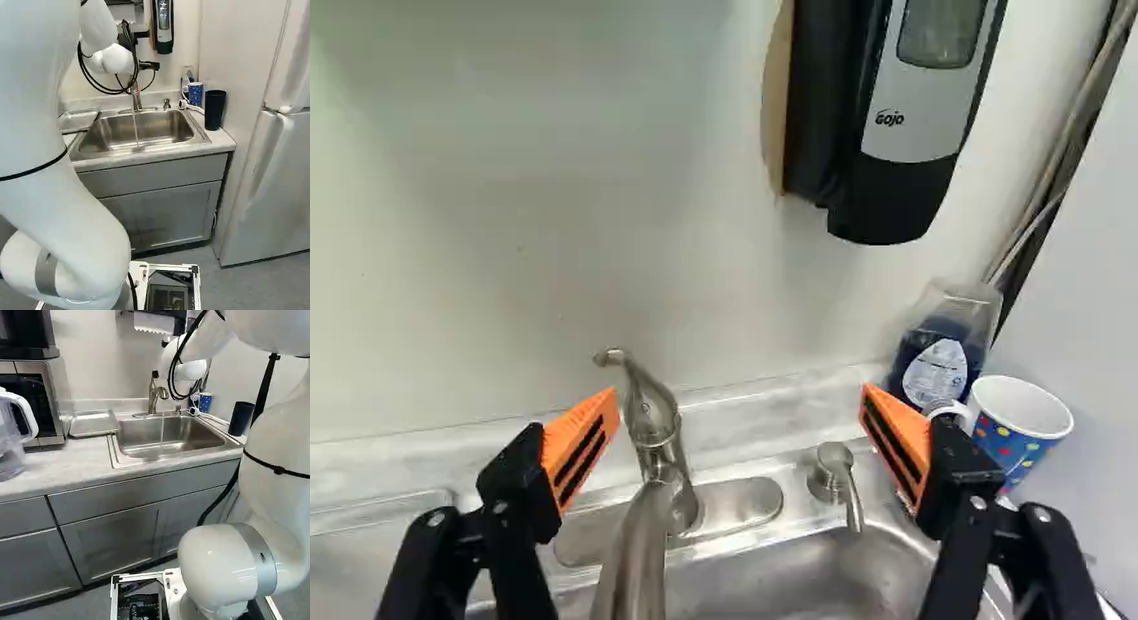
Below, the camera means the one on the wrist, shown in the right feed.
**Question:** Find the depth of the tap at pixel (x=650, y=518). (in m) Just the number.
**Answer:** 0.185

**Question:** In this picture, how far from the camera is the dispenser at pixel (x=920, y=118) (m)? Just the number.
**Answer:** 0.200

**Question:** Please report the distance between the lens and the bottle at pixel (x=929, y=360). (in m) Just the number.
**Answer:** 0.369

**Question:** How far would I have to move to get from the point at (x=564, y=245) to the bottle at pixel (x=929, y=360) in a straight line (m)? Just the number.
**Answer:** 0.417

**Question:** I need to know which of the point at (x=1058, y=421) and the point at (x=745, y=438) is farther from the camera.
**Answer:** point at (x=745, y=438)

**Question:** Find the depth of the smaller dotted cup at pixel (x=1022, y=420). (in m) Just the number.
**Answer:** 0.315

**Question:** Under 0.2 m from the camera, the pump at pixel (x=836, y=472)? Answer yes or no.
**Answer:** No.

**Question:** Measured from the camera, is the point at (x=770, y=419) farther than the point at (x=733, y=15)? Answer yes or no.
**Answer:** Yes.

